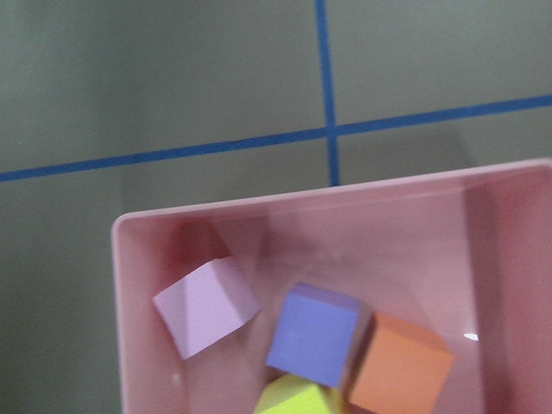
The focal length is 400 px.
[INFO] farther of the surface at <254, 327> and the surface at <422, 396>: the surface at <254, 327>
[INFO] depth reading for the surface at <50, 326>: 16.5 in
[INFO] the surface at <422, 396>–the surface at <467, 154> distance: 8.7 in
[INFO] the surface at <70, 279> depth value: 16.5 in
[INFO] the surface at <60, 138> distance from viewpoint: 16.9 in
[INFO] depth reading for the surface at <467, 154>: 15.0 in
